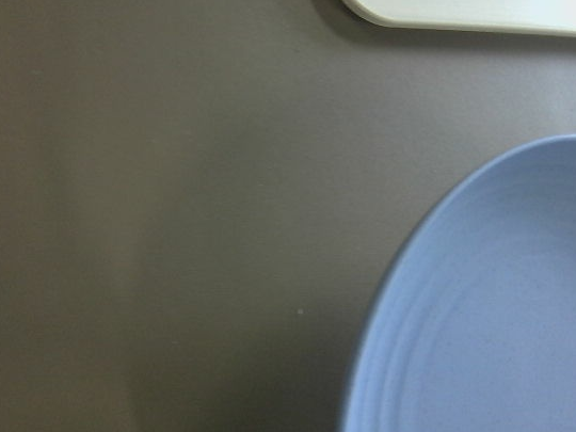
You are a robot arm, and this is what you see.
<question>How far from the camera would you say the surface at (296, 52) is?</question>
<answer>238 millimetres</answer>
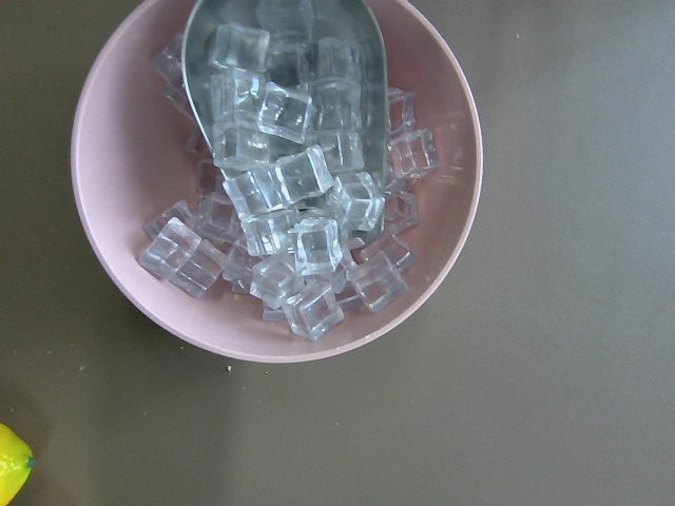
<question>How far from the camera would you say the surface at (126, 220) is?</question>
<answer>251 millimetres</answer>
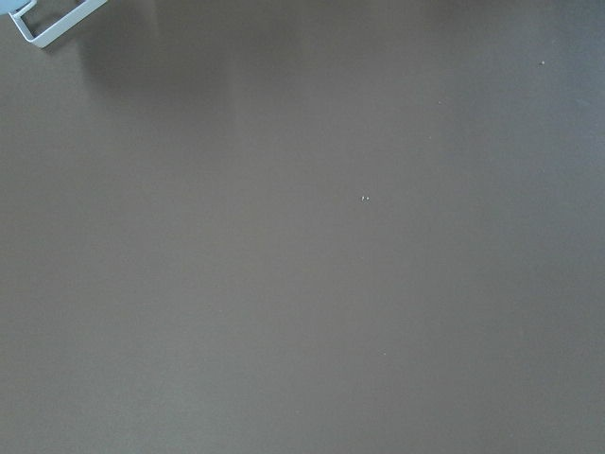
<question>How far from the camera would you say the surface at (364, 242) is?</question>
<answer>361 millimetres</answer>
